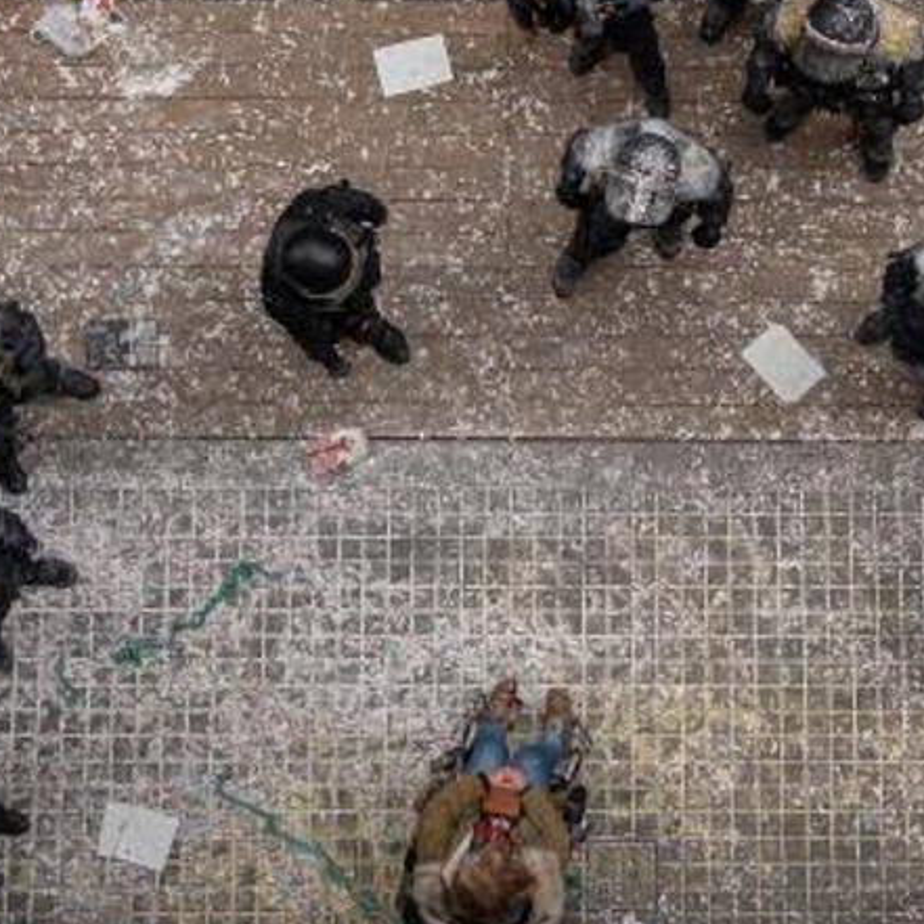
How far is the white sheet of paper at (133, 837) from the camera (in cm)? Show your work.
Endpoints: (99, 824), (175, 844)
Physical span ~ 32.5 cm
Apparent span = sqrt((175 - 99)**2 + (844 - 824)**2) = 79 px
Focal length ~ 1900 px
Depth = focal length * physical span / apparent span = 1900 * 32.5 / 79 = 781.6 cm
